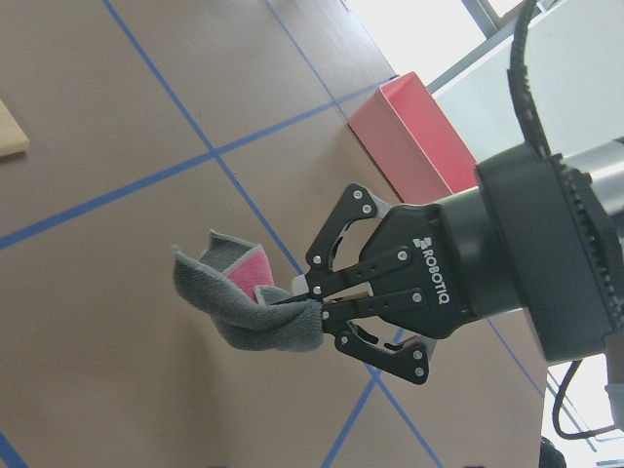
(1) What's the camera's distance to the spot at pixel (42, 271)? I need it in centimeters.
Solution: 41.8 cm
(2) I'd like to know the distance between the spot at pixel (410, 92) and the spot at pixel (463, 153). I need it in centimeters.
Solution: 19.3 cm
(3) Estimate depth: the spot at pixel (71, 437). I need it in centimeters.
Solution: 37.8 cm
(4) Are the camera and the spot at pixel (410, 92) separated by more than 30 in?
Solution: Yes
